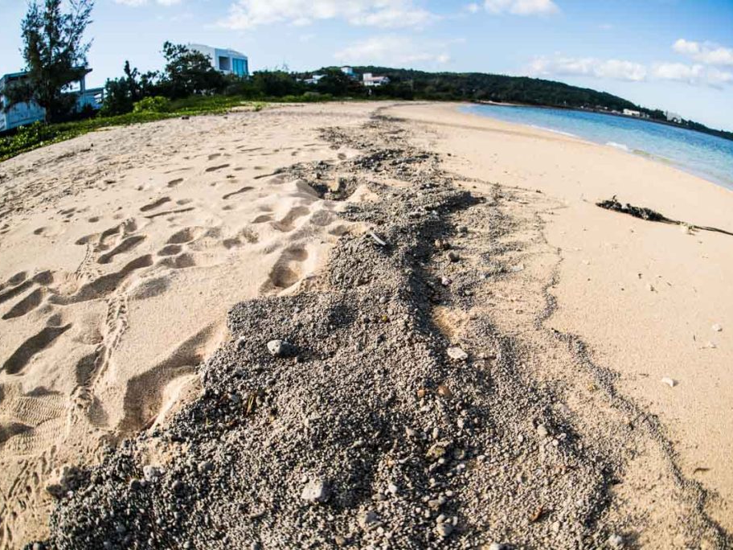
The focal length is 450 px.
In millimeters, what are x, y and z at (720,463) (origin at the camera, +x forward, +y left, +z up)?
(1809, -1458, -776)

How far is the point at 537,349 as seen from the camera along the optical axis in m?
2.32

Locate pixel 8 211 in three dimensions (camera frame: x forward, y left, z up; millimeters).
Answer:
(4403, 3489, 615)

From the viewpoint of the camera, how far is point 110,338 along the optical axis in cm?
233

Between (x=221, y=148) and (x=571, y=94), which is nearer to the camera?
(x=221, y=148)

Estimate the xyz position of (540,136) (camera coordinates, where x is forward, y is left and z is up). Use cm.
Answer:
(1287, -507, 403)

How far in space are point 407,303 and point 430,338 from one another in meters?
0.30

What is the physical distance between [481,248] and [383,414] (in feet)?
6.29

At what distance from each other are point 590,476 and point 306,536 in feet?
3.53

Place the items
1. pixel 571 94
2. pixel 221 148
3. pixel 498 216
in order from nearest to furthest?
pixel 498 216 < pixel 221 148 < pixel 571 94

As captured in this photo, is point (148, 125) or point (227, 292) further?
point (148, 125)

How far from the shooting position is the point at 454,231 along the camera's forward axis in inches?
142

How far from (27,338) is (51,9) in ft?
60.3

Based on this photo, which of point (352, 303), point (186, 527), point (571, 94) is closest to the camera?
point (186, 527)

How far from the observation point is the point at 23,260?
10.6ft

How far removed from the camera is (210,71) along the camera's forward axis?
25338 millimetres

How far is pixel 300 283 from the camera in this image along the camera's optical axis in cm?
266

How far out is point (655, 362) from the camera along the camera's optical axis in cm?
235

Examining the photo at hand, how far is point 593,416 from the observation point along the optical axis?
1.95 metres

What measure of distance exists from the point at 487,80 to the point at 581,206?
75.7 meters

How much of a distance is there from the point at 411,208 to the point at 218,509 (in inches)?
110

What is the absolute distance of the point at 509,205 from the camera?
14.4 ft
